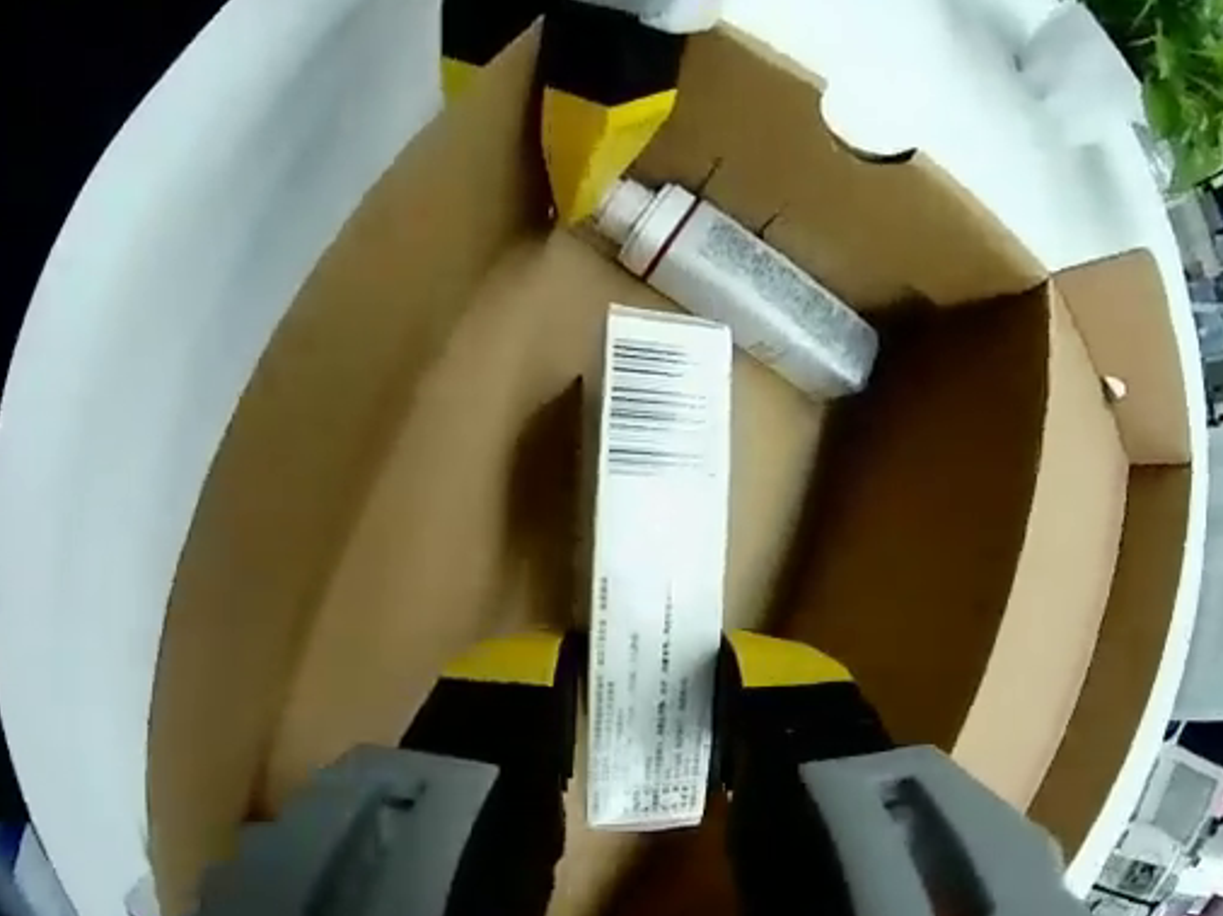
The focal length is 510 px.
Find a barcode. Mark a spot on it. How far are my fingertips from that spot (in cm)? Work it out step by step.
Where the fingertips would meet: pixel (665, 617), depth ≈ 12.8 cm
Barcode: pixel (661, 407), depth ≈ 10.5 cm
Forward = object depth - fingertip depth = 10.5 - 12.8 = -2.3 cm
Right of the fingertips ≈ -0.4 cm
Down from the fingertips ≈ -5.6 cm
Total distance = √(forward² + right² + down²) = √((-2.3)² + (-0.4)² + (-5.6)²) = 6.1 cm
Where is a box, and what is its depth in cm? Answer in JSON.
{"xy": [965, 528], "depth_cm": 11.2}
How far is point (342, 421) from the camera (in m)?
0.107
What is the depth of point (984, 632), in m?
0.090
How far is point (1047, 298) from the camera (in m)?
0.110
